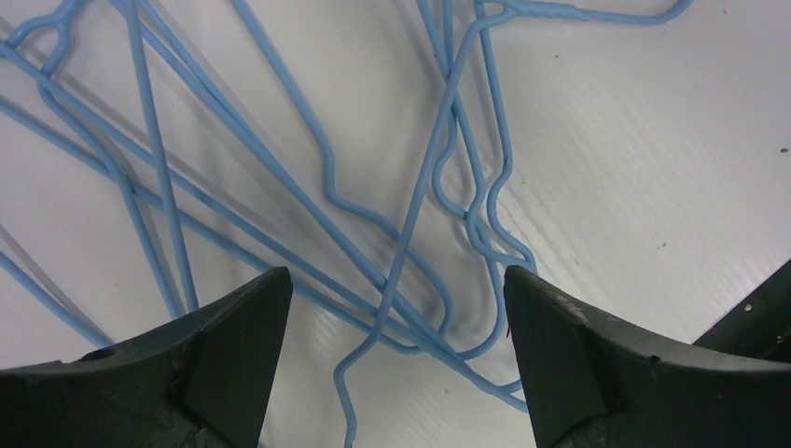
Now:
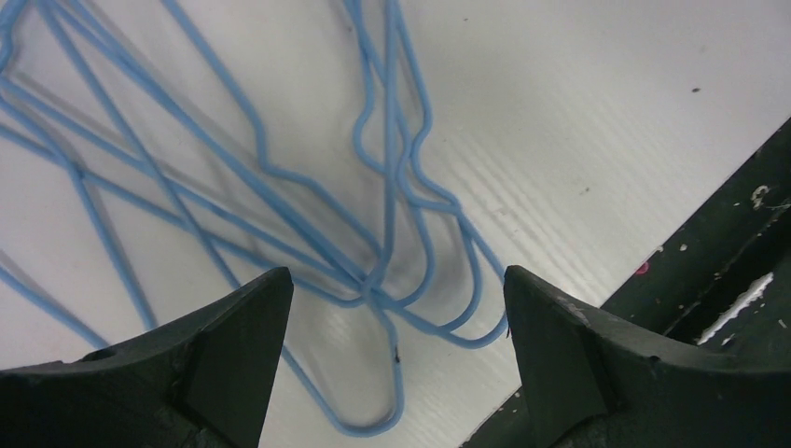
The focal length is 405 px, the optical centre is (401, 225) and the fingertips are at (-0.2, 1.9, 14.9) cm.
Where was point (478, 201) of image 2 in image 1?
[552, 248]
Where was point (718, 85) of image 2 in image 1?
out of view
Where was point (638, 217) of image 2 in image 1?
[711, 275]
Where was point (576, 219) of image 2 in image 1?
[650, 273]
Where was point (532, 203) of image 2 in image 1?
[606, 254]
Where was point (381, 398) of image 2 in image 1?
out of view
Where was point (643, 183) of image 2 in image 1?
[720, 240]
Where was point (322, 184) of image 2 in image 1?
[390, 220]
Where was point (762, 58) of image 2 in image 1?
out of view
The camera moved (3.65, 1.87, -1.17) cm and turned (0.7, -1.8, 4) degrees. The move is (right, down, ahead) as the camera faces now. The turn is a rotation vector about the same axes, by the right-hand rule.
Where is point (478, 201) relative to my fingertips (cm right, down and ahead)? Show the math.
Same point in image 1: (552, 248)
Lens distortion: small
Corrected for the turn = (552, 248) rotated by (-0.7, 1.8, -4) degrees = (568, 242)
Shift in x = 568 - 478 = 90 px
Pixels from centre = 568 - 401 = 167 px
Depth = (focal length × move right - pixels from centre × move ahead) / shift = (405 × 3.65 - 167 × (-1.17)) / 90 = (1478.25 - (-195.39)) / 90 = 1673.64 / 90 = 18.6 cm
Right of the camera = (x - centre x) × depth / focal length = (478 - 401) × 18.6 / 405 = 3.5 cm
Down from the camera = (y - centre y) × depth / focal length = (201 - 225) × 18.6 / 405 = -1.1 cm
From the fingertips = (right, down, depth) - fingertips = (3.5, -1.1, 18.6) - (-0.2, 1.9, 14.9) = (3.7, -3.0, 3.7) cm
Would closing now pinch that exact spot? no
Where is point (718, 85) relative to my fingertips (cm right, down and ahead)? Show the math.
Same point in image 1: out of view, so can't triangulate
Estimated depth ≈ 18.5 cm
Right of the camera ≈ 14.7 cm
Down from the camera ≈ -6.5 cm
From the fingertips = (right, down, depth) - fingertips = (14.7, -6.5, 18.5) - (-0.2, 1.9, 14.9) = (14.9, -8.4, 3.6) cm
Would closing now pinch that exact spot? no
